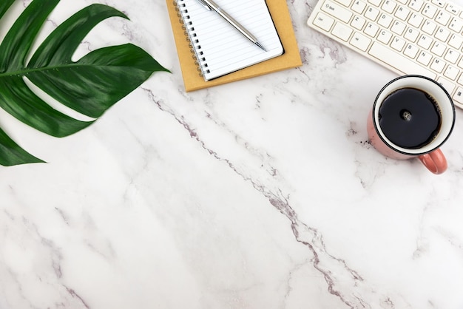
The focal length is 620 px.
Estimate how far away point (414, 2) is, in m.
0.736
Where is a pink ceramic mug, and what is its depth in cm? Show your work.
Location: (412, 120)
Endpoints: (397, 77), (434, 173)
Size in the image = sqrt((434 - 397)**2 + (173 - 77)**2) = 103 px
Physical size ~ 11.5 cm
Depth = focal length * physical size / size in the image = 620 * 11.5 / 103 = 69.2 cm
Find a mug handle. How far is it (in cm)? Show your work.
Location: (434, 161)
Endpoints: (420, 155), (446, 167)
Size in the image = sqrt((446 - 420)**2 + (167 - 155)**2) = 29 px
Physical size ~ 3.1 cm
Depth = focal length * physical size / size in the image = 620 * 3.1 / 29 = 66.3 cm
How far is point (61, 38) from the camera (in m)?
0.749
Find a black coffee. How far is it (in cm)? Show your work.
Location: (410, 118)
Endpoints: (384, 100), (436, 134)
Size in the image = sqrt((436 - 384)**2 + (134 - 100)**2) = 62 px
Physical size ~ 7.0 cm
Depth = focal length * physical size / size in the image = 620 * 7.0 / 62 = 70.0 cm
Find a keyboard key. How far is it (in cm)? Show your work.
Location: (398, 60)
Endpoints: (370, 48), (435, 77)
Size in the image = sqrt((435 - 370)**2 + (77 - 48)**2) = 71 px
Physical size ~ 8.5 cm
Depth = focal length * physical size / size in the image = 620 * 8.5 / 71 = 74.2 cm
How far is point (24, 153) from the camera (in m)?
0.746
